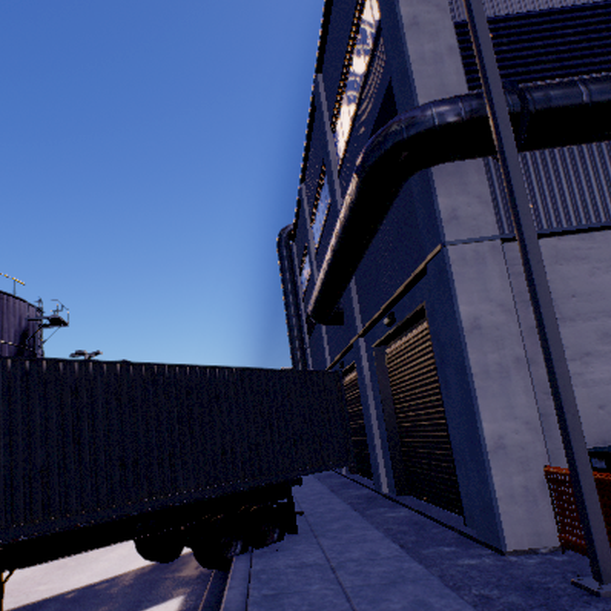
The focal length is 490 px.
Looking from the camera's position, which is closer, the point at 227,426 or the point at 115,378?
the point at 115,378

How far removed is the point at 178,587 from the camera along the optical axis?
761cm

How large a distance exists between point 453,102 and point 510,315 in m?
3.52

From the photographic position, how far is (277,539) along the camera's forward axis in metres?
9.26

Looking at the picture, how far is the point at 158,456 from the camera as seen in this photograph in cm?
772

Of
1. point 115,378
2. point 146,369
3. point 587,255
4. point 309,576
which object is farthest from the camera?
point 587,255

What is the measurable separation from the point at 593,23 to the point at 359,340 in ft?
31.2

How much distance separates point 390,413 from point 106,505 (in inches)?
391

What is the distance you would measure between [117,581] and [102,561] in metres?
2.06

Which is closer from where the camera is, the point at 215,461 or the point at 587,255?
the point at 215,461

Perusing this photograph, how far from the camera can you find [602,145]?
32.8 feet

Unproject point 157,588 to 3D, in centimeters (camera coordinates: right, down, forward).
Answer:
(-249, 478, 760)

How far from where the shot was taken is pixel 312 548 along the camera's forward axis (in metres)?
8.51

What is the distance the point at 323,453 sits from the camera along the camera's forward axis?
11.5 metres

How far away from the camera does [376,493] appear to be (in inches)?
630

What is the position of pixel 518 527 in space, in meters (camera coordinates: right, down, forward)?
(3.23, 3.47, 7.87)

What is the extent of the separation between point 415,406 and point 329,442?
8.78 ft

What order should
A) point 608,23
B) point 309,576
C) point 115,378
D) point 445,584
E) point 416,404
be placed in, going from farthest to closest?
point 416,404, point 608,23, point 115,378, point 309,576, point 445,584

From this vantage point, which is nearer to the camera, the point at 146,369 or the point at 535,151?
the point at 146,369

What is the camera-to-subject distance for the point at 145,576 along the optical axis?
27.6 feet

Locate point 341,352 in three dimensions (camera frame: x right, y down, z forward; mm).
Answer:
(1296, 1922, 19579)

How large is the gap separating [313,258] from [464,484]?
57.2 feet

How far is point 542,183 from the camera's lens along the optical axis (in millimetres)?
9702
